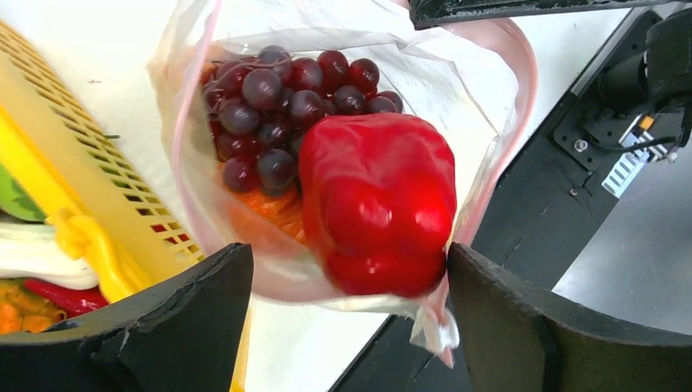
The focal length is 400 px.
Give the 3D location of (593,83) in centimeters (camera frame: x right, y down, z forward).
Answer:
(30.1, -13.6, 46.5)

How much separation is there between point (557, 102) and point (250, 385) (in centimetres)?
49.2

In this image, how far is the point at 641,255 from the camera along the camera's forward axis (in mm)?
479

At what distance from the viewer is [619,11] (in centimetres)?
47.8

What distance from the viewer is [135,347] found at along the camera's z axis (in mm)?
70

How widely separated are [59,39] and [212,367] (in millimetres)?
471

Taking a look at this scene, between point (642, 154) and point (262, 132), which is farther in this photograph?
point (642, 154)

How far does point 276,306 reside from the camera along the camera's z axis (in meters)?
0.44

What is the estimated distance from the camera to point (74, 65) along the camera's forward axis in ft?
1.40

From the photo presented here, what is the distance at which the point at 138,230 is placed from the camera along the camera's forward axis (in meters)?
0.28

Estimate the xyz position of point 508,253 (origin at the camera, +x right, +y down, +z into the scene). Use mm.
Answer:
(196, 70, 462)

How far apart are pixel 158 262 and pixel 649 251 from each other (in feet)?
1.83

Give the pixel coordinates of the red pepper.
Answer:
[375,200]

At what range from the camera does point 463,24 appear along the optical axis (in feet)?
0.49

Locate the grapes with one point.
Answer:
(276, 91)

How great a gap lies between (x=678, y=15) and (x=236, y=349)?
45.2 centimetres

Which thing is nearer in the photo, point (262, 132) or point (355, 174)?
point (355, 174)

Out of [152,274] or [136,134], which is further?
[136,134]

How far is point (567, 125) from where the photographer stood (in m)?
0.46
